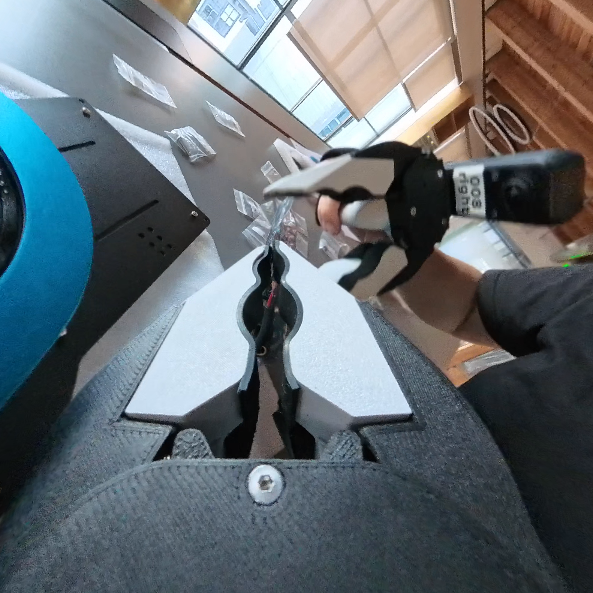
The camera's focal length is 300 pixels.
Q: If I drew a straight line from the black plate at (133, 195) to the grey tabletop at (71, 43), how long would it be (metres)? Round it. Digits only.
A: 0.18
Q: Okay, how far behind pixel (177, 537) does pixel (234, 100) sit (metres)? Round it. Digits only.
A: 0.46
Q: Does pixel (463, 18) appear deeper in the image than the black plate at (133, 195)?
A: Yes.
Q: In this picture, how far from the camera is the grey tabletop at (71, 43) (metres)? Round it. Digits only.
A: 0.23
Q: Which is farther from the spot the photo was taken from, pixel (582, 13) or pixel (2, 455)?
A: pixel (582, 13)
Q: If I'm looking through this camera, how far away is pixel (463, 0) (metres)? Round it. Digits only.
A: 3.81
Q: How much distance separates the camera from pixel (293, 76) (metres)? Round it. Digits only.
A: 4.05
